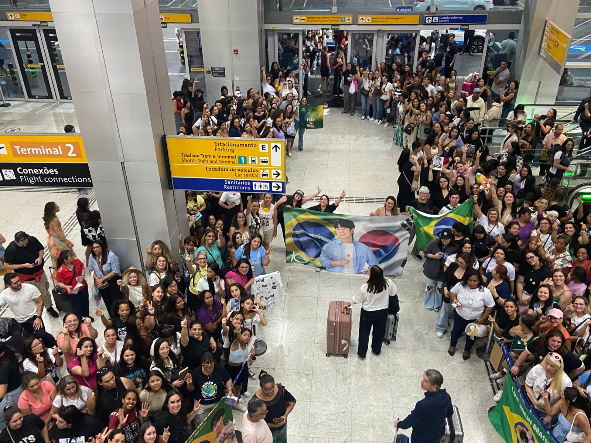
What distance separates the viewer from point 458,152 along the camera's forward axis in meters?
9.92

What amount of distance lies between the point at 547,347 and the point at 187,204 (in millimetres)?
5984

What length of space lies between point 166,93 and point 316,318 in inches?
165

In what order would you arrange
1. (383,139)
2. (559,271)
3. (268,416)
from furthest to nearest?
(383,139) → (559,271) → (268,416)

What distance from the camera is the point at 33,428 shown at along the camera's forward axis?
5109 millimetres

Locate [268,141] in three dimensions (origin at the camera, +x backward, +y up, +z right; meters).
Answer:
(-6.99, 1.10, -0.37)

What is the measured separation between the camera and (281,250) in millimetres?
9859

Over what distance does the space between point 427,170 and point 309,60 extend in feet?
34.7

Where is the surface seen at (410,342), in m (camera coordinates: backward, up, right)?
(-7.69, -1.82, 1.73)

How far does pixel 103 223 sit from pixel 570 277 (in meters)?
6.79

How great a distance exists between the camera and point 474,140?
35.8 ft

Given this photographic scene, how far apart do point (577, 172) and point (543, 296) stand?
18.4 feet

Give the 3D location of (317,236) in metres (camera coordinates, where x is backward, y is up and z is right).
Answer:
(-8.88, -0.27, 0.38)

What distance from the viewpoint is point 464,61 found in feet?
58.3

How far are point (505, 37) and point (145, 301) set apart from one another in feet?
48.6

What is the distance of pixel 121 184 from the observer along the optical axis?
297 inches

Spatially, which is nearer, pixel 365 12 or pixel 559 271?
pixel 559 271

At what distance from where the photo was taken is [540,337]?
19.2 ft

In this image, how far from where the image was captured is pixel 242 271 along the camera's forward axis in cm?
714

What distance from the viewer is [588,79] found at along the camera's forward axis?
1722 centimetres

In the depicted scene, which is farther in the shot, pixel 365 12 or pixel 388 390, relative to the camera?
pixel 365 12

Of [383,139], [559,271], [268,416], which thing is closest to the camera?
[268,416]

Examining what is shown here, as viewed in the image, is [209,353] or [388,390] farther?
[388,390]
